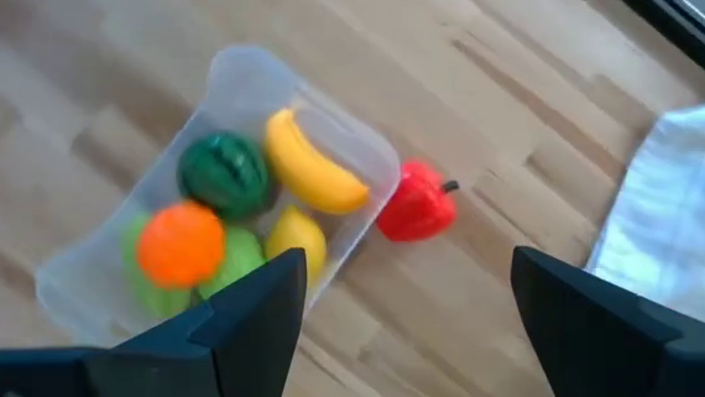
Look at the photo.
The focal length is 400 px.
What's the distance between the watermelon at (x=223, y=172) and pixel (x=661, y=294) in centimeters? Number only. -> 38.1
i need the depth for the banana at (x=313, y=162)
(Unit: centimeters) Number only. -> 30.6
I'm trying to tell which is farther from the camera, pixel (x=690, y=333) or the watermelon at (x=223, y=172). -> watermelon at (x=223, y=172)
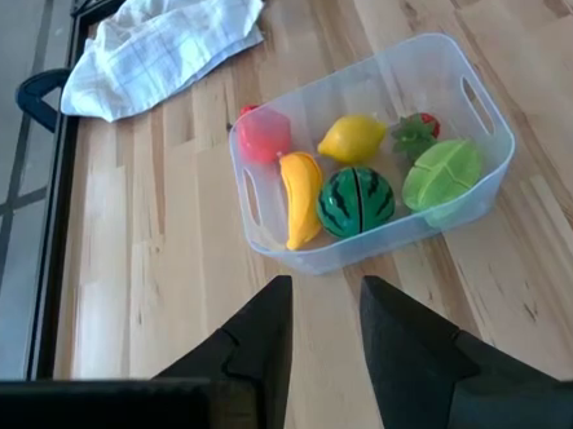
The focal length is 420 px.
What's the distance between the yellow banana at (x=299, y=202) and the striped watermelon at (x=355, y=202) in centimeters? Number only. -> 5.0
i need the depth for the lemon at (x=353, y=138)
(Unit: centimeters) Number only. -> 35.8
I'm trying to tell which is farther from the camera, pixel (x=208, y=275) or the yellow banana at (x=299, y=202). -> pixel (x=208, y=275)
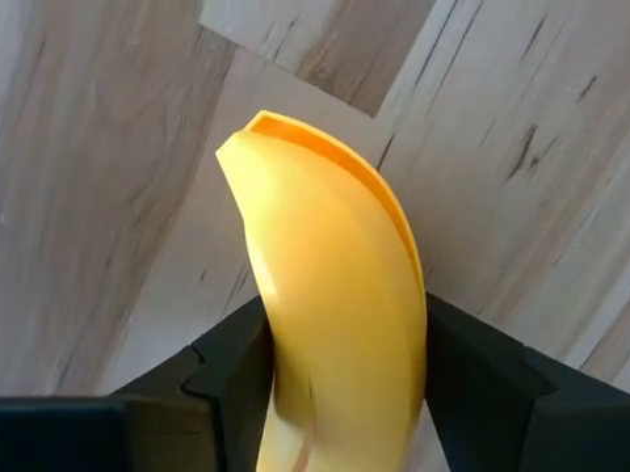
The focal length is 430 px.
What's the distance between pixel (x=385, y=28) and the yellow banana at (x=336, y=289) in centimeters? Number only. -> 5.8
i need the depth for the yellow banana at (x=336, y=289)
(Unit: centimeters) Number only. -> 7.9
